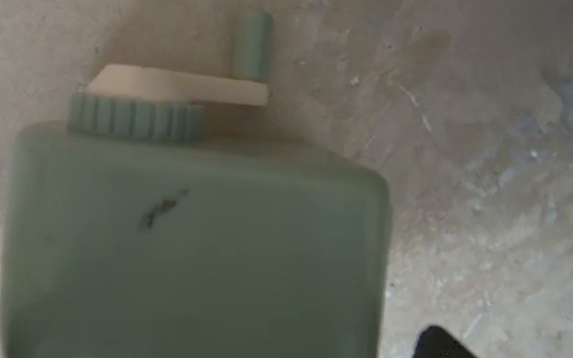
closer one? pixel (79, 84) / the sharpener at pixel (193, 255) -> The sharpener at pixel (193, 255).
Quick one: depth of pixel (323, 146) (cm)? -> 14.8 cm.
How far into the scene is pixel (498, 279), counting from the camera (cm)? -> 16.5 cm.
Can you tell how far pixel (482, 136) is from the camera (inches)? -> 6.2 in.
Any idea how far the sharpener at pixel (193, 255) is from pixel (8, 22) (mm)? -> 100 mm.
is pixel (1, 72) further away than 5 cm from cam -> Yes.
